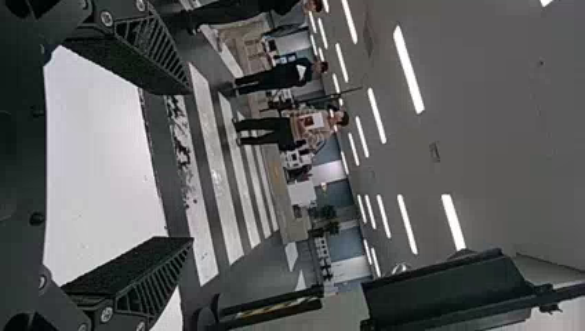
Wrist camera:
What is the distance between the spot at pixel (222,130) and the spot at pixel (489,116), measured point to point?
Options: 1.77 m | 3.04 m | 1.03 m
=> 3.04 m
Compare the spot at pixel (293,73) with the spot at pixel (476,127): which one is closer to the camera?
Options: the spot at pixel (293,73) | the spot at pixel (476,127)
=> the spot at pixel (476,127)
Am I right that the spot at pixel (236,108) is closer to the camera than the spot at pixel (489,116), or not?
Options: No | Yes
=> No
If I'm looking through this camera, how far away is the spot at pixel (293,229)?
Options: 1.44 m | 6.77 m | 3.12 m | 14.72 m
=> 6.77 m
Estimate, in the real 3D scene, the distance from the spot at pixel (293,73) to the spot at pixel (236,108).
Options: 1.16 m | 0.79 m
=> 1.16 m
